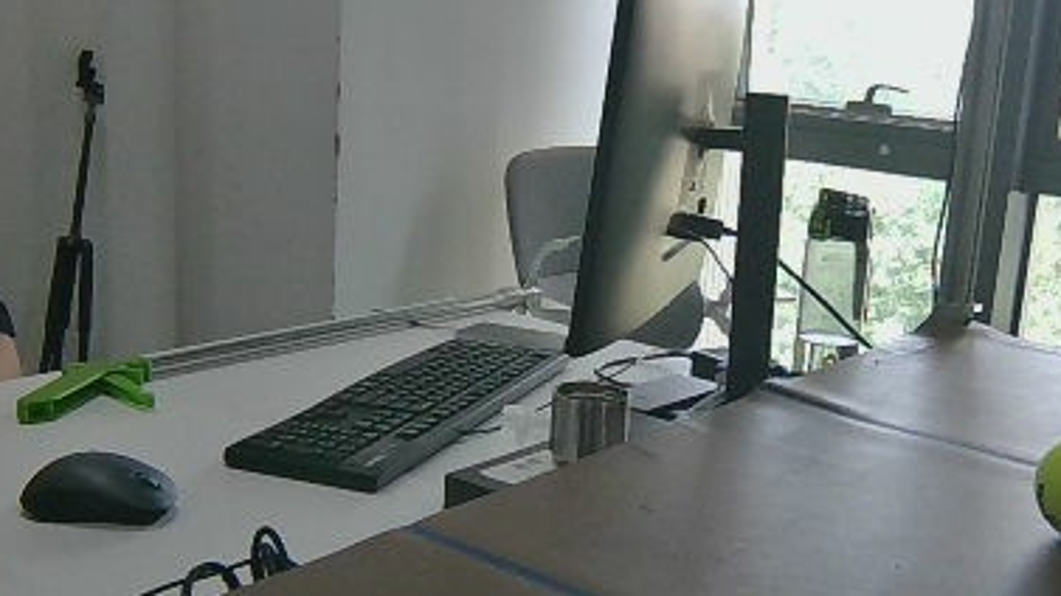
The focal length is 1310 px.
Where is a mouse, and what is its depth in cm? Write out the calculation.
Position in the image: (88, 484)
Opposite edges: (98, 451), (98, 521)
Span in pixels = 521 − 451 = 70 px
Actual span ≈ 5.4 cm
Distance = focal length × actual span / span in pixels = 1310 × 5.4 / 70 = 101.1 cm
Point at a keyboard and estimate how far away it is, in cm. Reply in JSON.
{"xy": [358, 439], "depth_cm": 112.3}
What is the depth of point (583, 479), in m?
0.842
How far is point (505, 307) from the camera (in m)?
1.764
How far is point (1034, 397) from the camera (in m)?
1.133
